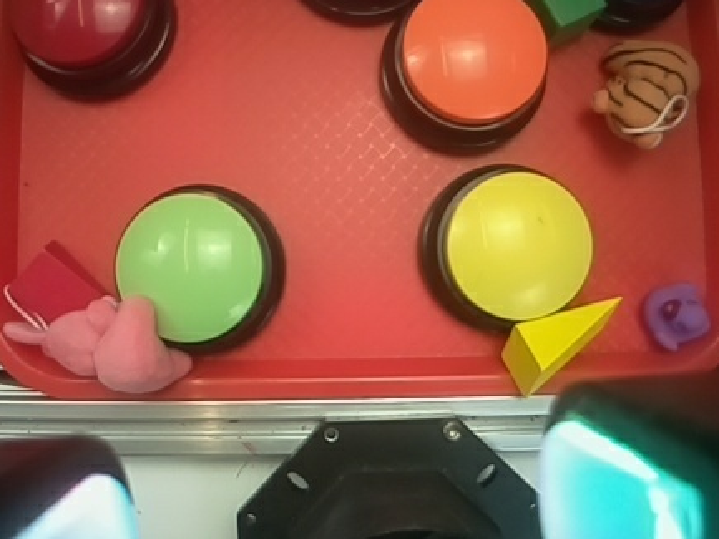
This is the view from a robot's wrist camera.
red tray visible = Y
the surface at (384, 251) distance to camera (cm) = 29.8
